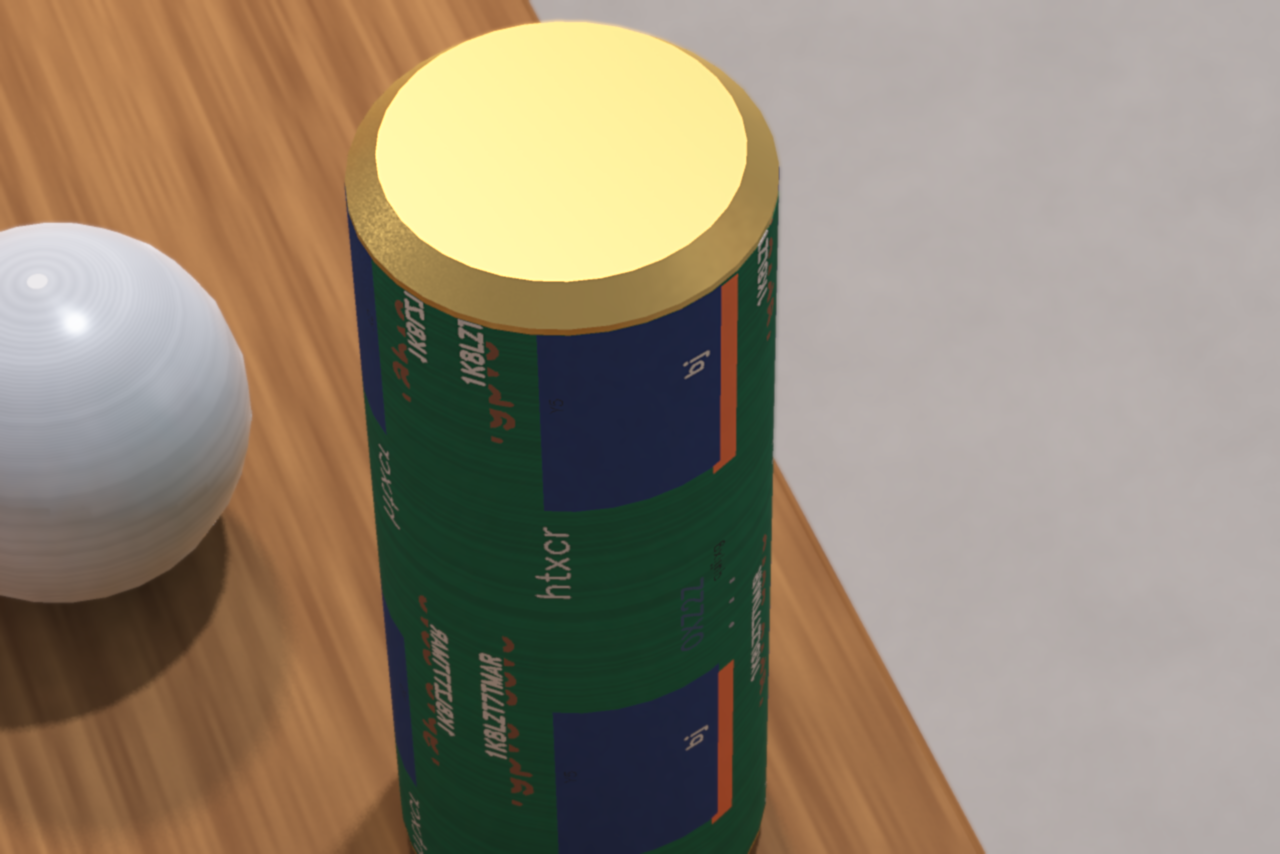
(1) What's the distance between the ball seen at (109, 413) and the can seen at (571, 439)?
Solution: 11.1 cm
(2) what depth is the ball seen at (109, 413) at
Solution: 57.6 cm
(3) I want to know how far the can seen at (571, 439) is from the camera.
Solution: 48.7 cm
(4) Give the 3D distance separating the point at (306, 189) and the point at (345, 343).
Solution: 3.6 cm
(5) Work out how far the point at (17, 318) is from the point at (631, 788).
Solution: 11.4 cm
